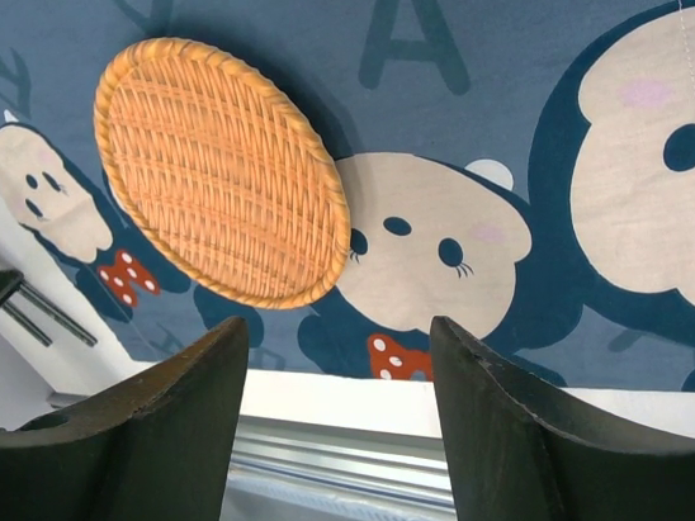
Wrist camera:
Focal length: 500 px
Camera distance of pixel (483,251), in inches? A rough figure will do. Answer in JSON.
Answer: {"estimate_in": 10}
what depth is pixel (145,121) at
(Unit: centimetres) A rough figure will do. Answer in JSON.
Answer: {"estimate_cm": 29}
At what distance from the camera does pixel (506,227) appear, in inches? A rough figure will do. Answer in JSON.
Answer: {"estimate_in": 10}
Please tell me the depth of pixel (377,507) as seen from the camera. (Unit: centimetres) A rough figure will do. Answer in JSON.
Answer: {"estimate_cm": 51}
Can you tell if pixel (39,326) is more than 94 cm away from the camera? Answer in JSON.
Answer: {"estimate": false}
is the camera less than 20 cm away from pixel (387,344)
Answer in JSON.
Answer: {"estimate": false}
